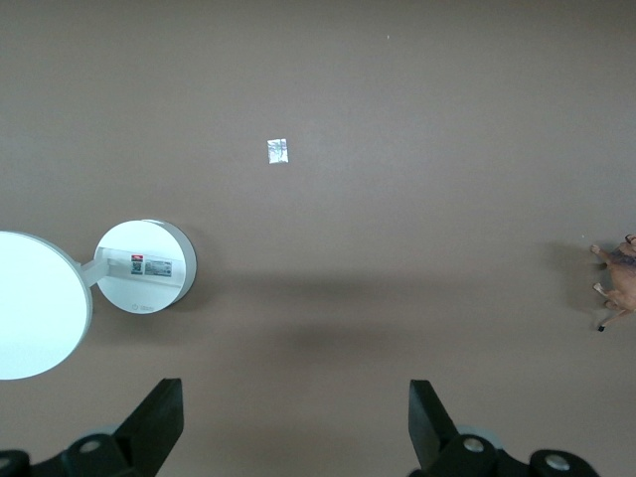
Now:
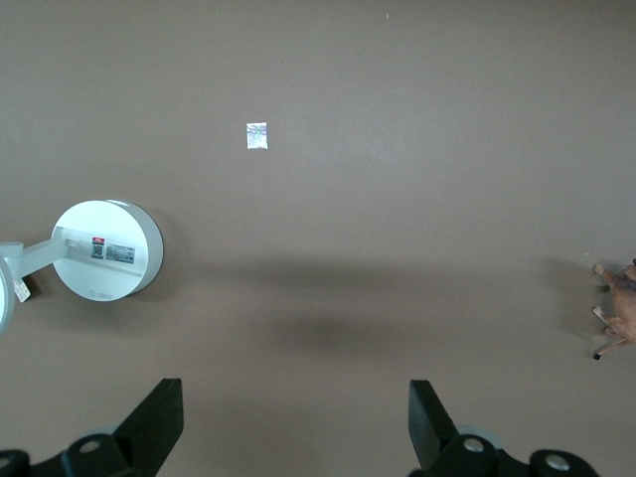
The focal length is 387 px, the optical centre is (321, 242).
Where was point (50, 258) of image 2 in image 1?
[95, 278]
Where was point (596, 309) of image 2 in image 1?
[596, 285]
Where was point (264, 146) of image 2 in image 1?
[285, 160]
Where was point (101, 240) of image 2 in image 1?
[140, 257]
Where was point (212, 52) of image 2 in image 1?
[231, 78]
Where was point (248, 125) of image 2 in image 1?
[269, 142]
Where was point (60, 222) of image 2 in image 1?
[101, 243]
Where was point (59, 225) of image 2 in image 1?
[100, 245]
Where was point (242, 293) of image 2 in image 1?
[273, 296]
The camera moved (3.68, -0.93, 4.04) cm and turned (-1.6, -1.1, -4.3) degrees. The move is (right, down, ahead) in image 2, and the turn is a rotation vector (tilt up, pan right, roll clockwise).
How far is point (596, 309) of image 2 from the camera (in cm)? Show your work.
Same point in image 1: (596, 285)
Lens distortion: small
With the camera's turn undone = (596, 285) rotated by (1.6, 1.1, 4.3) degrees = (603, 296)
Shift in y = 296 - 309 = -13 px
Pixels from centre = 296 - 242 = 54 px
Depth = (focal length * move down - pixels from centre * move ahead) / shift = (387 * (-0.93) - 54 * 4.04) / (-13) = (-359.91 - 218.16) / (-13) = -578.07 / (-13) = 44.5 cm
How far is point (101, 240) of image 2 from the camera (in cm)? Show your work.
Same point in image 1: (140, 257)
Lens distortion: small
With the camera's turn undone = (140, 257) rotated by (1.6, 1.1, 4.3) degrees = (149, 233)
Shift in x = 149 - 101 = 48 px
Pixels from centre = 149 - 321 = -172 px
Depth = (focal length * move right - pixels from centre * move ahead) / shift = (387 * 3.68 - (-172) * 4.04) / 48 = (1424.16 - (-694.88)) / 48 = 2119.04 / 48 = 44.1 cm
